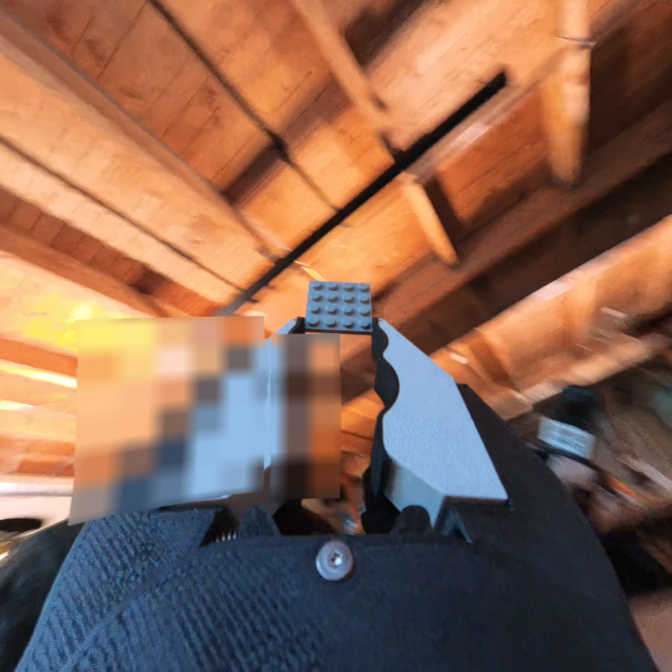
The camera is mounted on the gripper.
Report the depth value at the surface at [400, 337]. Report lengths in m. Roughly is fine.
~0.12 m.
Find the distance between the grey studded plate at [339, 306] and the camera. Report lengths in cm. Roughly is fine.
~15 cm.
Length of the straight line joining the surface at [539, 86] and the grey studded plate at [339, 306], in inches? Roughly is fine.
~130 in.
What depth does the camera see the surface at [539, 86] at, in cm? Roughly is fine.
~238 cm.
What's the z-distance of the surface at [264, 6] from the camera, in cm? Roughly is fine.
~179 cm.
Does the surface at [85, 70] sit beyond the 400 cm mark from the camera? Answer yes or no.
No.
